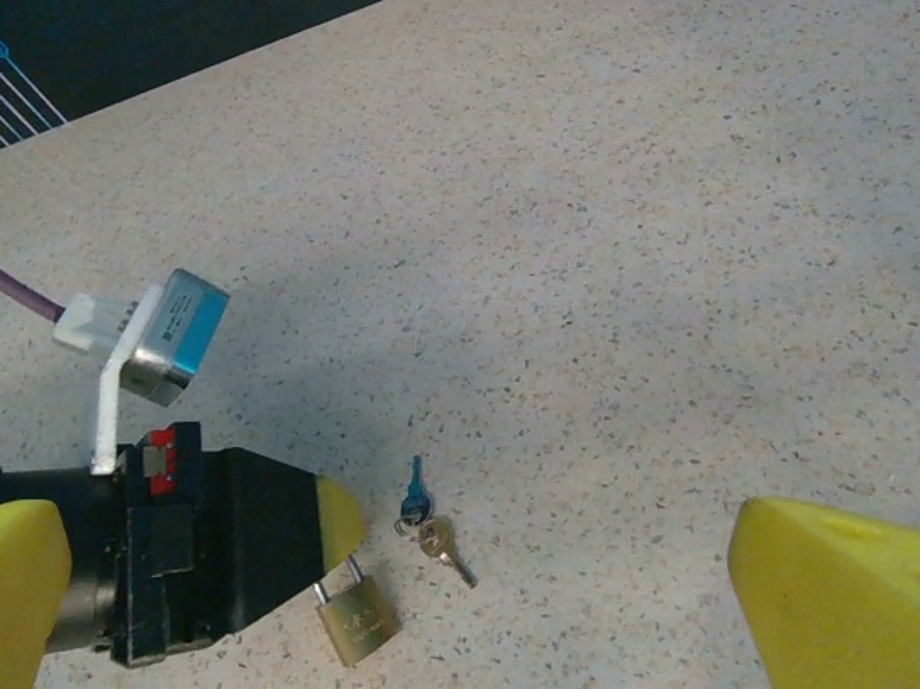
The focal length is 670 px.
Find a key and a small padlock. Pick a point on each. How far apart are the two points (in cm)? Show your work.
Key: pixel (436, 535), depth ≈ 27.6 cm
Small padlock: pixel (360, 622), depth ≈ 25.4 cm
Difference across the image ≈ 4.0 cm
Depth difference = 27.6 − 25.4 = 2.2 cm
Distance = √(difference across the image² + depth difference²) = √(4.0² + 2.2²) = 4.6 cm
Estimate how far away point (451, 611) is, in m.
0.258
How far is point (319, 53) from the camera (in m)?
0.536
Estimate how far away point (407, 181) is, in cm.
40.9
